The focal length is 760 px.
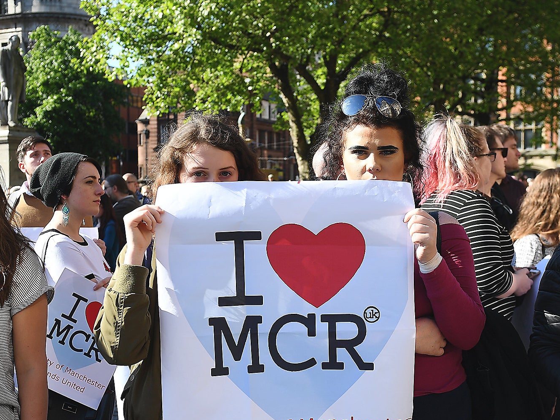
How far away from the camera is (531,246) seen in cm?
493

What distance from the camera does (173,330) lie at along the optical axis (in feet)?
7.59

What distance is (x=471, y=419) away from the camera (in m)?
2.41

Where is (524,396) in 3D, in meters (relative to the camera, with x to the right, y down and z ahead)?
(0.80, 0.61, 2.43)

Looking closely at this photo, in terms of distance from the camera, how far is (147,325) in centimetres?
224

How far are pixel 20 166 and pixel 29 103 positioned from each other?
4302 centimetres

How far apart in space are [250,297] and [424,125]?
242 cm

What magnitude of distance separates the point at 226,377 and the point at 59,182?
6.78 ft

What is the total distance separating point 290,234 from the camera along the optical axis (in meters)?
2.40

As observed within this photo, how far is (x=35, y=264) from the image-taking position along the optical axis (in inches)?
99.6

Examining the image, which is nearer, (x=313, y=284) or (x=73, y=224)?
(x=313, y=284)

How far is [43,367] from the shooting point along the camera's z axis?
97.6 inches

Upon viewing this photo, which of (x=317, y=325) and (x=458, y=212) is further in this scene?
(x=458, y=212)

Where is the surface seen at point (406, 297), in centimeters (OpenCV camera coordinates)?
(39, 27, 234)

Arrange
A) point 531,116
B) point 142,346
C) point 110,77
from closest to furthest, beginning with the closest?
point 142,346 < point 110,77 < point 531,116

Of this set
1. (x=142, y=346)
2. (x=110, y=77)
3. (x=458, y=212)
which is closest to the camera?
(x=142, y=346)

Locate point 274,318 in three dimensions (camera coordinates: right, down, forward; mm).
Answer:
(-17, 340, 2351)

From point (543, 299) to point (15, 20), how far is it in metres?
70.1

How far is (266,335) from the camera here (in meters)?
2.34

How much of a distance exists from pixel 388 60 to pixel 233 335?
1352 mm

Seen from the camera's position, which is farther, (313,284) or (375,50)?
(375,50)

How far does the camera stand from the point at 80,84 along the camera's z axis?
45.7 meters

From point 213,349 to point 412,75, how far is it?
61.4 ft
